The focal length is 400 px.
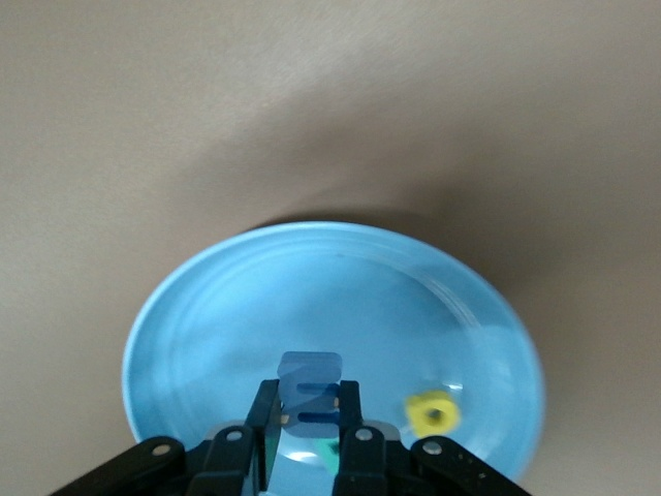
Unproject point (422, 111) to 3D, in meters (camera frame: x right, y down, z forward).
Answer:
(0.037, -0.058, 0.164)

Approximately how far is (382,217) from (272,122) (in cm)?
6.3

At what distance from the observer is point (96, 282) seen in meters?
0.20

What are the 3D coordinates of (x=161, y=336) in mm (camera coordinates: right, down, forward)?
(-82, 40, 190)

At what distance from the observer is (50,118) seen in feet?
0.57

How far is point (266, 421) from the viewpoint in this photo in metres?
0.13

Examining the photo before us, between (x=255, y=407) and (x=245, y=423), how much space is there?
0.01m

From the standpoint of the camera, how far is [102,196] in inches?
7.30

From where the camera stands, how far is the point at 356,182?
0.576ft

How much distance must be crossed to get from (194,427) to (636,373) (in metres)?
0.23

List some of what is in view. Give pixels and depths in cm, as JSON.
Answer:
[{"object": "blue plate", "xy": [207, 300], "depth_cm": 19.0}]

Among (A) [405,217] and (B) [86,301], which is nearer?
(A) [405,217]

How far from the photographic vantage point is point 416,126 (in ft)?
0.55

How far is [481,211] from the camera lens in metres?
0.18

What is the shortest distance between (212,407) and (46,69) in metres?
0.18

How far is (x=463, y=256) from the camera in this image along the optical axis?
184mm

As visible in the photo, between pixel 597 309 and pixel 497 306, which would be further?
pixel 597 309

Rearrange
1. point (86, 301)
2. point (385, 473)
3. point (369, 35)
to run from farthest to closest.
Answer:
point (86, 301), point (369, 35), point (385, 473)
